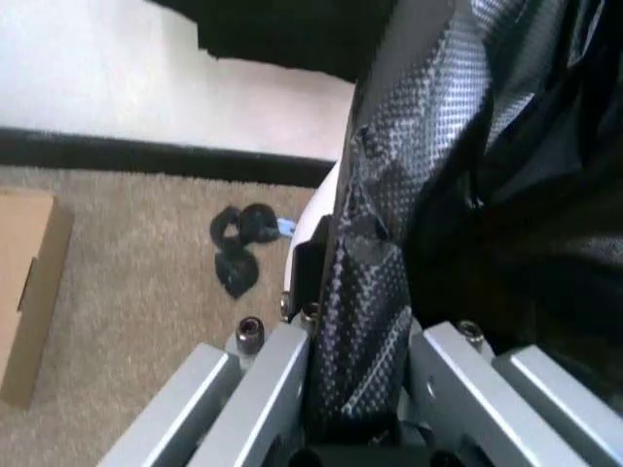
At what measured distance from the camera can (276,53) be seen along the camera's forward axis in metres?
0.348

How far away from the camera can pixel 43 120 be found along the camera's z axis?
417 mm

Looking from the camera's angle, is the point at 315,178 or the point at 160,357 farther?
the point at 315,178

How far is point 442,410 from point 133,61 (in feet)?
1.450

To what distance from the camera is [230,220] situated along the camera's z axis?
0.520 m

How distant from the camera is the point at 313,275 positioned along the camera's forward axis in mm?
114

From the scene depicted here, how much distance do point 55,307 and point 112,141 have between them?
0.610ft

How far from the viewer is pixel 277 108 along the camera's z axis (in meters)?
0.468

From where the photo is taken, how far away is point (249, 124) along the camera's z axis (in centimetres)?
48.1

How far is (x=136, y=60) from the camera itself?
0.386 metres

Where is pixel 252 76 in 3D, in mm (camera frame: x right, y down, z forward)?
(-76, -163, 426)

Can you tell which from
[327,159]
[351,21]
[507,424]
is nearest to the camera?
[507,424]

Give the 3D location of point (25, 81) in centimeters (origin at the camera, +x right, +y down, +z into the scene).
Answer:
(-34.4, -14.2, 38.0)

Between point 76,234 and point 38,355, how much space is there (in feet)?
0.434

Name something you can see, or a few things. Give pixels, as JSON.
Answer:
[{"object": "trash bin", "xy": [313, 208]}]

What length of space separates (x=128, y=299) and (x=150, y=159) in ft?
0.550

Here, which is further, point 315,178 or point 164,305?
point 315,178

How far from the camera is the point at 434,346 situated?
0.077m
